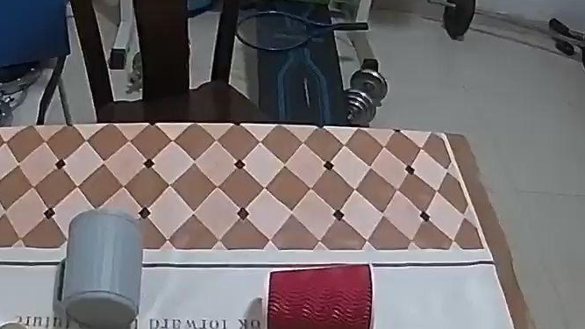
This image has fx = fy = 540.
Tap the grey mug on its side farthest from the red ribbed cup. Does it scoot left or right as the camera sees it?
Right
In a mirror-image copy of the picture, is the grey mug farther left than the red ribbed cup?
No
